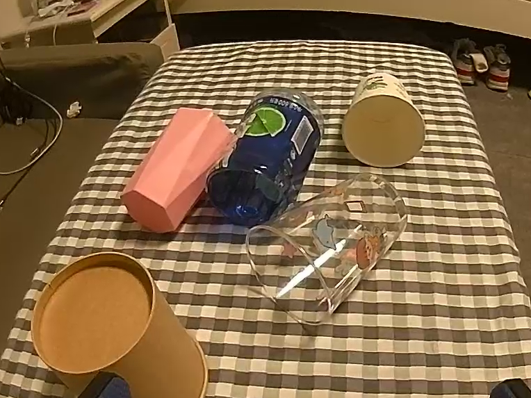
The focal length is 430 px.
Assuming the brown paper cup located at (118,337) and the pink cup located at (174,178) were identical in real size, which would cover fewer pixels, the brown paper cup located at (118,337) or the pink cup located at (174,178)? Answer: The pink cup.
Does a tool sliding straight from the blue cup located at (264,167) to the pink cup located at (174,178) move toward the image's left edge? Answer: Yes.
If a flash went off at the camera, which object would its light reach first, the brown paper cup located at (118,337) or the white cup located at (382,122)? Answer: The brown paper cup.
Splitting the image down the middle, would the left piece hold more or less of the brown paper cup located at (118,337) than the right piece? Answer: More.
Rotate the picture 270 degrees clockwise. Does the white cup located at (382,122) end up above or below the blue cup located at (264,167)? Answer: Above.
Would someone who claims the brown paper cup located at (118,337) lies left of the image centre be mistaken? Answer: No.
